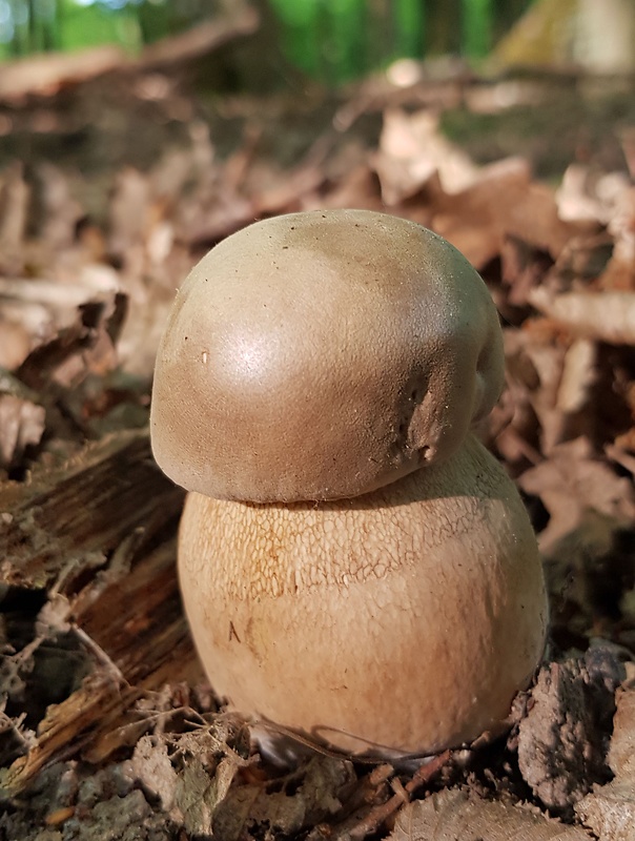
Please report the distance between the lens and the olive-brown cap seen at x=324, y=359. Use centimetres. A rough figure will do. Its depth is about 16 centimetres.
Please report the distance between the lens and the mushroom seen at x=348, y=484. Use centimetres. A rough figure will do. Its depth is about 17 centimetres.
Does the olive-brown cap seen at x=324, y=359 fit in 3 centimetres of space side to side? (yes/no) No.
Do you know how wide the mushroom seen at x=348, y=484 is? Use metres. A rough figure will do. That'd be about 0.05 metres.
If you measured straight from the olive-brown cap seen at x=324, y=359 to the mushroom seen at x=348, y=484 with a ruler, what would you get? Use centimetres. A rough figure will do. Close to 2 centimetres.
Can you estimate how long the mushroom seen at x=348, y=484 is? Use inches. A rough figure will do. Looks like 4 inches.
